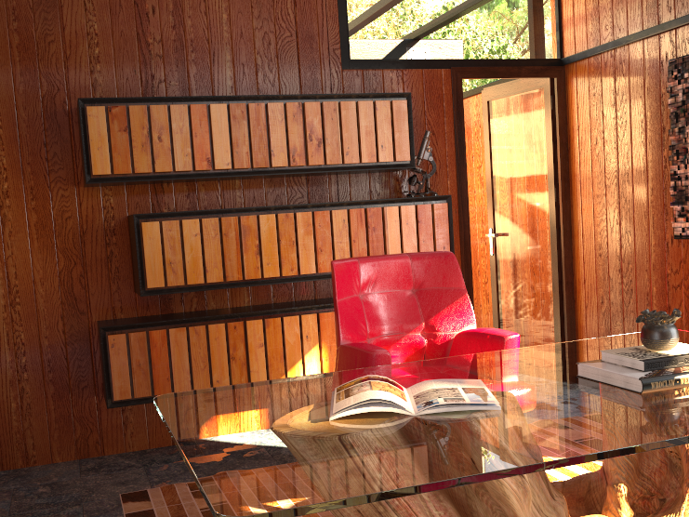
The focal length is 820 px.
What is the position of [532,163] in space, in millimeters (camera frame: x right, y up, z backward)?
(1178, 596, -5198)

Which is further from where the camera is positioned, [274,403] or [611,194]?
[611,194]

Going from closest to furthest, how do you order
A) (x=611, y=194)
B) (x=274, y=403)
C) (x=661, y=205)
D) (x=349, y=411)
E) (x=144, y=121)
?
(x=349, y=411), (x=274, y=403), (x=144, y=121), (x=661, y=205), (x=611, y=194)

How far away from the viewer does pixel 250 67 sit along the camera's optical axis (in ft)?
14.3

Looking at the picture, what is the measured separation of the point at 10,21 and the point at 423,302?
7.79ft

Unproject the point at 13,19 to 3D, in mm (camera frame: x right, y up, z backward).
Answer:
(-1573, 1132, -3970)

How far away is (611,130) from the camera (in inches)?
180

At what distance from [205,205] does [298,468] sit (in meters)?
2.80

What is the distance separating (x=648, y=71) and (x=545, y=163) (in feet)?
3.17

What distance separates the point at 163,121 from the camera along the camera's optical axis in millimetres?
3896

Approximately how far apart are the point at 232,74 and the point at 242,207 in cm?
76

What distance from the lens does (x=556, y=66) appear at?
492cm

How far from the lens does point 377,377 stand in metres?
2.27

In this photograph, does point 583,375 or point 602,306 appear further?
point 602,306

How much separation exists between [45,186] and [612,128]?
3.00 meters

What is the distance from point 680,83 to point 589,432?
9.00 feet

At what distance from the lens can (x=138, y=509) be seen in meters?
3.32

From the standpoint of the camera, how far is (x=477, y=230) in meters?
6.13

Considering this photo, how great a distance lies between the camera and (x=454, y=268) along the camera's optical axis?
3.44 metres

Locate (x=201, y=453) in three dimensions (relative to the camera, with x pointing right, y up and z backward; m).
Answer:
(-0.31, -0.43, -1.80)

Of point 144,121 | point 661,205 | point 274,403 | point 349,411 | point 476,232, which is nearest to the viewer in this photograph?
point 349,411

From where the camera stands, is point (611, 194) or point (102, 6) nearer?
point (102, 6)

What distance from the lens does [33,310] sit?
4032 mm
